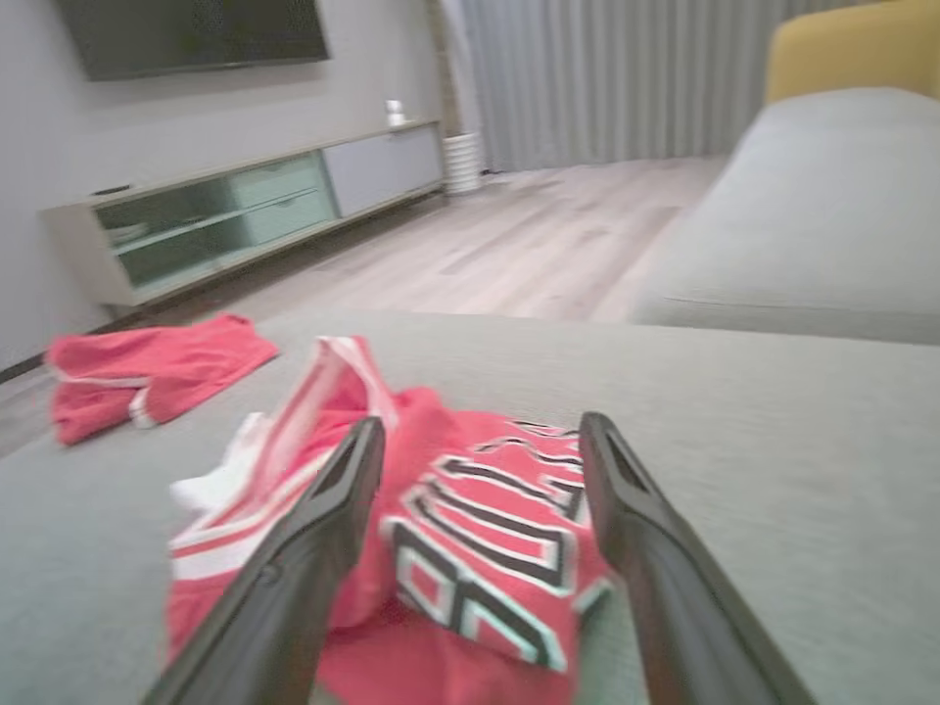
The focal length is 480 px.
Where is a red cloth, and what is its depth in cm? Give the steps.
Position in the image: (145, 373)
Edges: (56, 392), (264, 362)
Apparent span = √((264 − 56)² + (392 − 362)²) = 210 px
Actual span ≈ 17.6 cm
Distance from the camera = focal length × actual span / apparent span = 480 × 17.6 / 210 = 40.2 cm
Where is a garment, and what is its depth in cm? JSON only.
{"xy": [476, 579], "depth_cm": 13.8}
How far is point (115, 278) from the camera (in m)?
1.70
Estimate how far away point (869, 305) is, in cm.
43.3
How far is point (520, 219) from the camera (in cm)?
240.4
